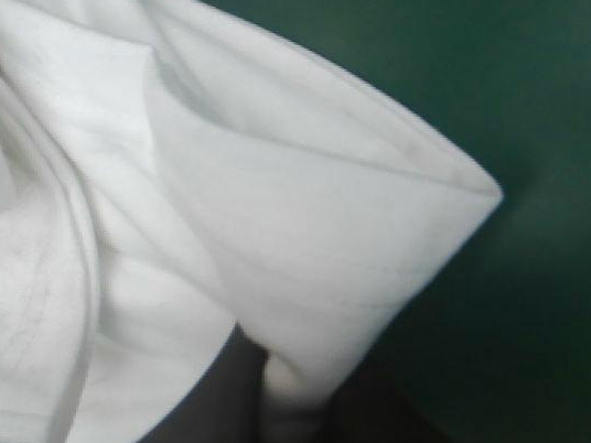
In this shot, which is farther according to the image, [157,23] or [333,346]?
[157,23]

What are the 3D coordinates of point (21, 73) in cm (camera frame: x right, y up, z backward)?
(-7.1, 3.8, -14.0)

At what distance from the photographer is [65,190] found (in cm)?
14.1

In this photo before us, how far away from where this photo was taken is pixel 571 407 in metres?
0.101

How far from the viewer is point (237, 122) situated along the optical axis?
121mm

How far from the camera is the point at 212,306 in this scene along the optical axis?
131 mm

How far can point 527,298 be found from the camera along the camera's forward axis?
0.102 m

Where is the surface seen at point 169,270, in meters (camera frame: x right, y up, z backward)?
(-0.031, -0.012, -0.134)

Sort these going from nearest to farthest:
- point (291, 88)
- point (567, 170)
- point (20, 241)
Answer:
point (567, 170)
point (291, 88)
point (20, 241)

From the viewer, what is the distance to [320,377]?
0.332ft

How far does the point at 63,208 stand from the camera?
142mm

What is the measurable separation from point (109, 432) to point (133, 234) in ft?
0.182

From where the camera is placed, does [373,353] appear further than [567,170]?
Yes

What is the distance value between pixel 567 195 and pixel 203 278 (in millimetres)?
78

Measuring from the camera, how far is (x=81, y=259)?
141mm

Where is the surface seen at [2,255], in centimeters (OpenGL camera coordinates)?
(-8.1, -0.9, -15.0)

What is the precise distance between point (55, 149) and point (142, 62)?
0.034 metres

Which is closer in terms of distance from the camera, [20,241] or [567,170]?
[567,170]

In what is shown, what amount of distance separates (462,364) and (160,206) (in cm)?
7.6

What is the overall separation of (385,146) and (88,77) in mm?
76

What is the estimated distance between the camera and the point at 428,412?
11.8 centimetres

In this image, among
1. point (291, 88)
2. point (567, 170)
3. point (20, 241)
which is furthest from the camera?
point (20, 241)
